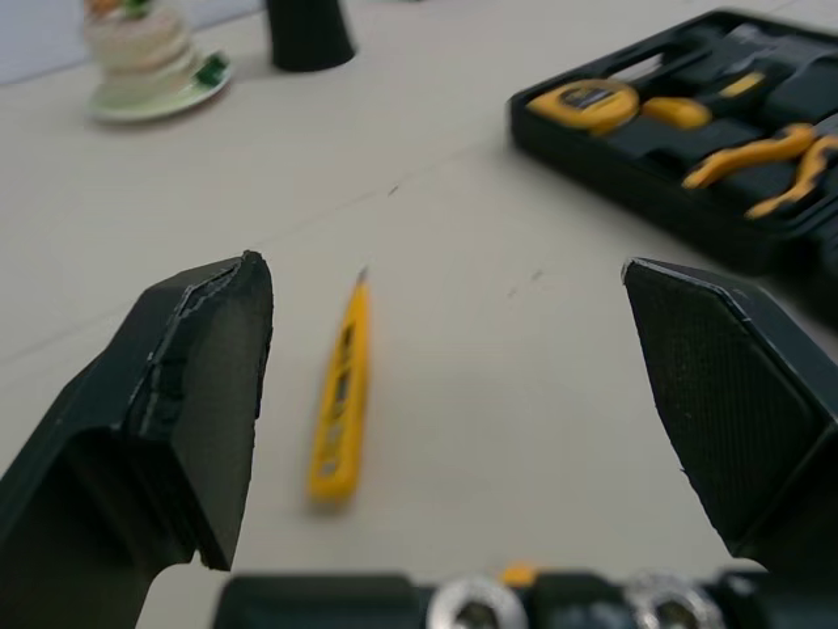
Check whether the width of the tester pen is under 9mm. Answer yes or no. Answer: No.
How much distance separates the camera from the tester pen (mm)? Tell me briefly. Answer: Depth: 224mm.
